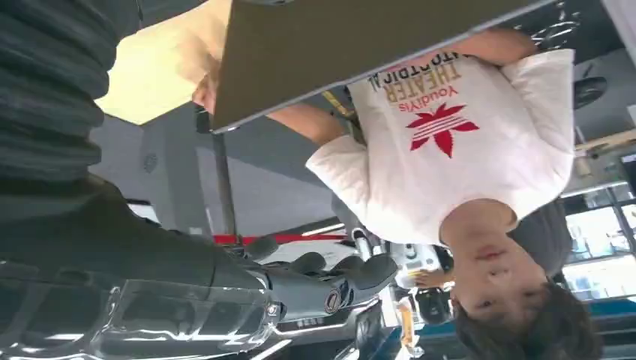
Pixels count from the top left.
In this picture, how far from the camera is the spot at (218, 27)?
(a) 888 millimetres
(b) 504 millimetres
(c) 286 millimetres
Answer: b
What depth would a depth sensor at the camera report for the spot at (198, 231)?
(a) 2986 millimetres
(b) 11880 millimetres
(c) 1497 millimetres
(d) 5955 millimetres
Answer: c
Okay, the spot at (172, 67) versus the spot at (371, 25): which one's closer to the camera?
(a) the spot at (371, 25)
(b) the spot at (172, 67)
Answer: a
